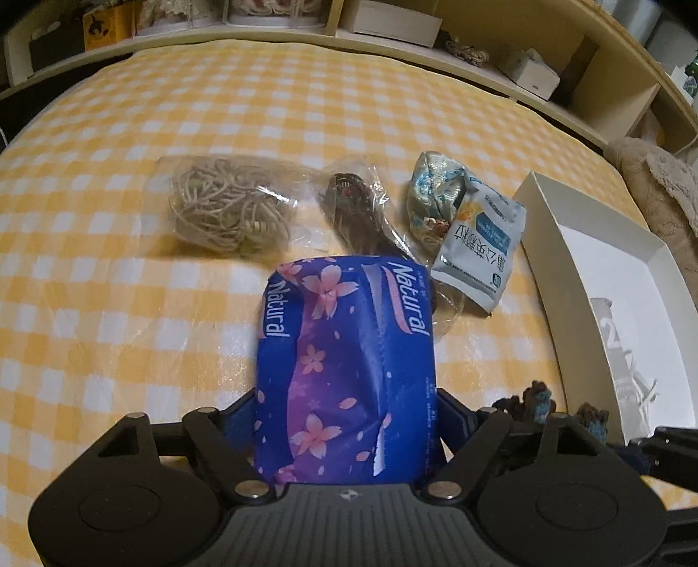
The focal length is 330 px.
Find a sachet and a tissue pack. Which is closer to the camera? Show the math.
Sachet: at (476, 248), depth ≈ 20.9 cm
Tissue pack: at (344, 353), depth ≈ 12.3 cm
Depths: 12.3 < 20.9
Closer: tissue pack
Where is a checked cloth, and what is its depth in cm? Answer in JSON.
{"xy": [131, 305], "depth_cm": 16.3}
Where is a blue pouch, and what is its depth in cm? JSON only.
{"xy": [432, 192], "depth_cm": 22.2}
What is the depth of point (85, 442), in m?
0.119
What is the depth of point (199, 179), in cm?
18.0
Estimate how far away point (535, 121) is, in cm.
43.6
